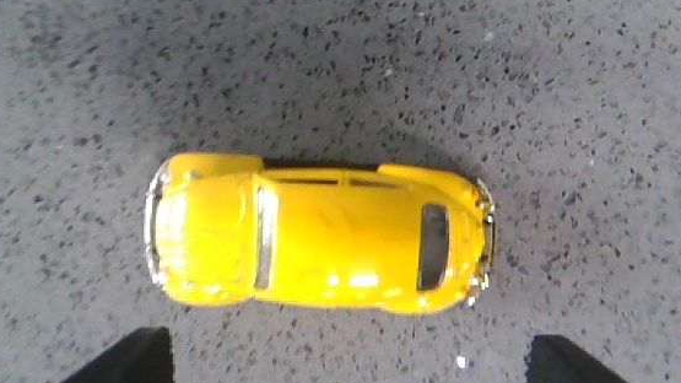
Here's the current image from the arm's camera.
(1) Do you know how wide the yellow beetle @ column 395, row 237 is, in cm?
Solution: about 4.1 cm
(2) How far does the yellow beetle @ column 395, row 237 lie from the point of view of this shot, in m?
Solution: about 0.176 m
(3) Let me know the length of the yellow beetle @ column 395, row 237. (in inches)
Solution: about 4.6 in
